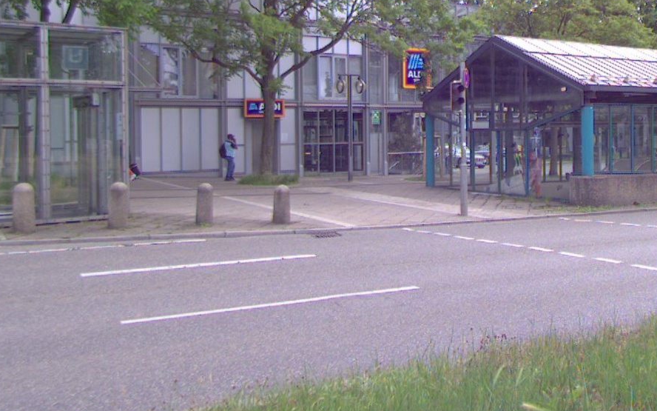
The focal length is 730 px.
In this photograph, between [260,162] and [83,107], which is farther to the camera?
[260,162]

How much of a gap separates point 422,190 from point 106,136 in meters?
9.03

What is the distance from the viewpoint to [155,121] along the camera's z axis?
96.0 ft

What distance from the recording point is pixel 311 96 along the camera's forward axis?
32.1 m

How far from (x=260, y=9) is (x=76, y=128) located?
11.3 meters

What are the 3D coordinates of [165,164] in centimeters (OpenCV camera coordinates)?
(-619, -160, 2961)

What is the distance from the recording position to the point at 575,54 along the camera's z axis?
65.7 feet

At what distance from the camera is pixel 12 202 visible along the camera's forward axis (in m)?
13.2

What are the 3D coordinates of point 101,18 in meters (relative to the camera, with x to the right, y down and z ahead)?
(-4.80, -3.89, 16.35)

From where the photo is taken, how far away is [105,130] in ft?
50.1

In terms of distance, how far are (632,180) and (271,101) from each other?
13125mm

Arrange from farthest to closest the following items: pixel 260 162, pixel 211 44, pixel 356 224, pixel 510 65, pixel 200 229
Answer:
1. pixel 260 162
2. pixel 211 44
3. pixel 510 65
4. pixel 356 224
5. pixel 200 229

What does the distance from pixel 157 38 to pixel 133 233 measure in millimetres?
17536

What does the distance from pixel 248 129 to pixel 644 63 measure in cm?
1684

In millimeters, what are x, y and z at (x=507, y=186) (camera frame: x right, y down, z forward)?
(5222, -488, 20779)

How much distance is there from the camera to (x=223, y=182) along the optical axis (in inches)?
930

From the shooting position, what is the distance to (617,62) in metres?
20.2

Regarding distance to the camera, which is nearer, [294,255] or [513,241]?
[294,255]

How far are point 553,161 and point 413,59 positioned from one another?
8097 millimetres

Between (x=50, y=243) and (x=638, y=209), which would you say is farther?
(x=638, y=209)

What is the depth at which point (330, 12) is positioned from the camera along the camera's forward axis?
27.7 meters

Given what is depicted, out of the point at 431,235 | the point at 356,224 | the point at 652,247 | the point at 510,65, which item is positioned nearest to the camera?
the point at 652,247

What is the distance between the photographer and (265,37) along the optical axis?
930 inches
